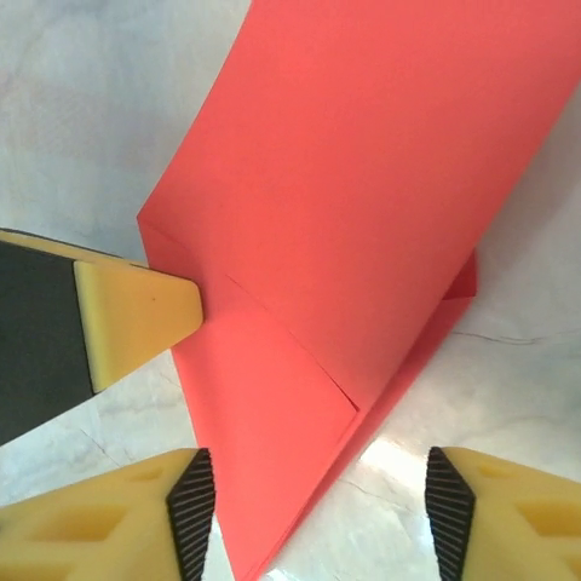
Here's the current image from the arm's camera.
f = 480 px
Q: Estimate the sideways and vertical offset of the paper seen at <363, 133> from the gripper's line of sight. [inches]
A: right: 0 inches, up: 2 inches
Q: What's the z-distance of the paper seen at <363, 133> from the camera? [inches]
A: 5 inches
